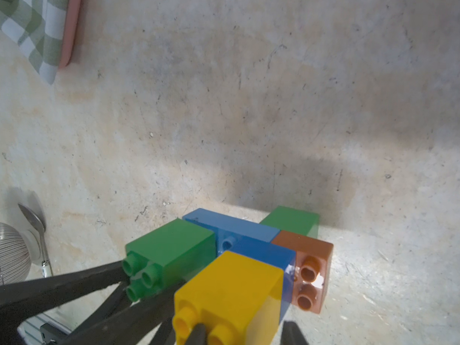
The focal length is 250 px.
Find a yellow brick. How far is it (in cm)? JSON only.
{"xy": [228, 298], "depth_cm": 9.1}
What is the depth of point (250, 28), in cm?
17.9
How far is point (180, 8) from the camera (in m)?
0.201
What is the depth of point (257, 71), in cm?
18.4
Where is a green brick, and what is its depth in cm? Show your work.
Location: (170, 254)
Edges: (153, 230), (179, 280)
Apparent span = sqrt((179 - 153)^2 + (280 - 230)^2) = 56 px
Physical span: about 2.9 cm
Depth = focal length * physical span / apparent span = 250 * 2.9 / 56 = 12.9 cm
